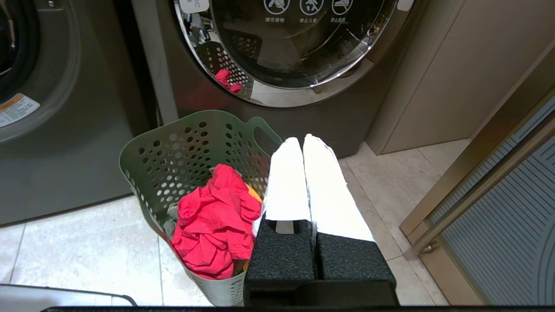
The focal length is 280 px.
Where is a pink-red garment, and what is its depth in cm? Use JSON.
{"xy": [218, 210], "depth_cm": 63.0}
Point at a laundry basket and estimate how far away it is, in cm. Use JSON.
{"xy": [168, 158], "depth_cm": 70.5}
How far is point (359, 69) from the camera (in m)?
0.744
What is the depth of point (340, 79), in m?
0.738
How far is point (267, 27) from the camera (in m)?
0.583
